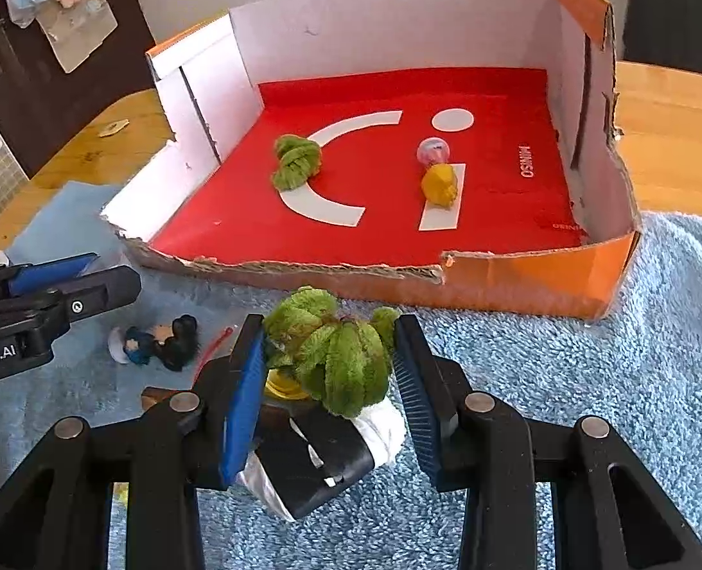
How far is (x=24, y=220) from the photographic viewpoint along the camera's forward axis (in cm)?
36.0

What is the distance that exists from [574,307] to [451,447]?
0.110 m

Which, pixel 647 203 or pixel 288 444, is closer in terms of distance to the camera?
pixel 288 444

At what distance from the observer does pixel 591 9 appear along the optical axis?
129 mm

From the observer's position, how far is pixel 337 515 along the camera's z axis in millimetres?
134

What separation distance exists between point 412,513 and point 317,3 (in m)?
0.340

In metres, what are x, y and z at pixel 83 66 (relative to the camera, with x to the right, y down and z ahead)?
(-0.972, -0.757, 1.029)

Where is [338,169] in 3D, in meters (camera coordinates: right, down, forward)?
(-0.009, -0.079, 0.264)

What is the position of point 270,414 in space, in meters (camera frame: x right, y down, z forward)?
(-0.032, 0.054, 0.154)

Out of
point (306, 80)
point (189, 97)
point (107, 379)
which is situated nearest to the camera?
point (107, 379)

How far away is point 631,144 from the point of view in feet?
0.748

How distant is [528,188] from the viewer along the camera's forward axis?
21.0 centimetres

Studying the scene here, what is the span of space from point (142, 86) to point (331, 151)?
60.57 inches

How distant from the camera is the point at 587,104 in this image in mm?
181

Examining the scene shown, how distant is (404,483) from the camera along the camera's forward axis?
0.448 ft

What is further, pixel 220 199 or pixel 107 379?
pixel 220 199

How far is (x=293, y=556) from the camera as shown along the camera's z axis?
0.125m

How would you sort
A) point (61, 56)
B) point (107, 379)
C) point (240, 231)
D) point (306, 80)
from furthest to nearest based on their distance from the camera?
point (61, 56), point (306, 80), point (240, 231), point (107, 379)

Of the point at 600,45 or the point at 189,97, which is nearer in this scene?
the point at 600,45

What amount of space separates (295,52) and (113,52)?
1.394 meters

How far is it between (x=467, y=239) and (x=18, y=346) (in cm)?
20.2

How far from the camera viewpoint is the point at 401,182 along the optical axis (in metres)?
0.241

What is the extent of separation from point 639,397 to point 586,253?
0.233 feet
